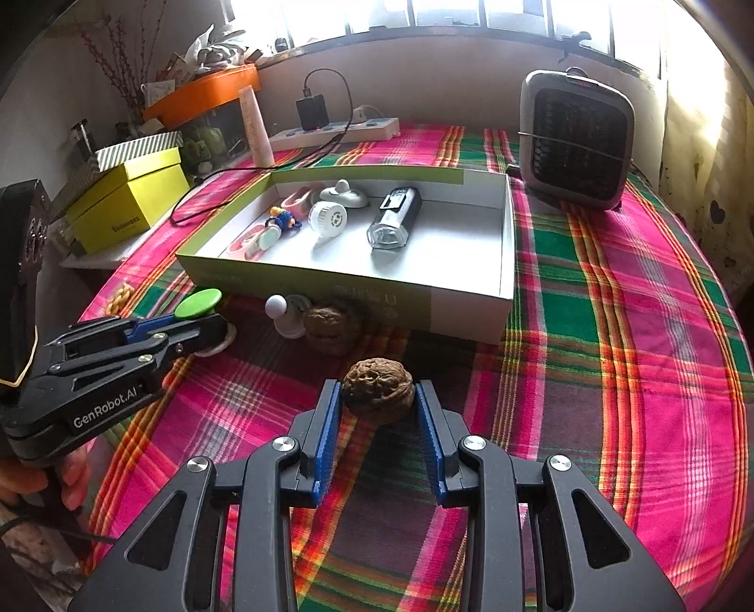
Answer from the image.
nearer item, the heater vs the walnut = The walnut
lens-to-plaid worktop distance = 0.116 m
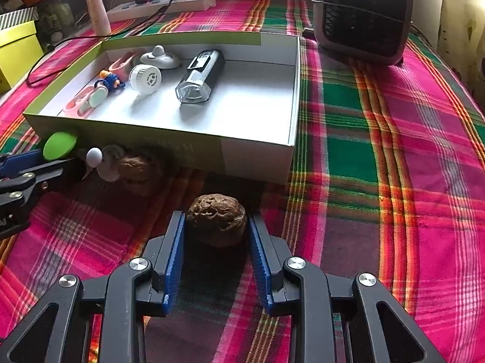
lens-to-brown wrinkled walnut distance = 0.105 m
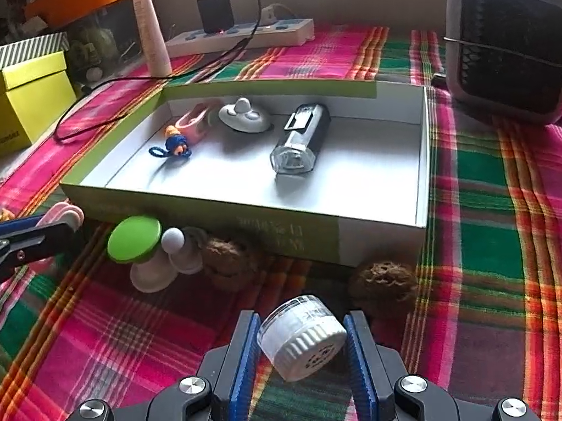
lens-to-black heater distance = 0.196 m
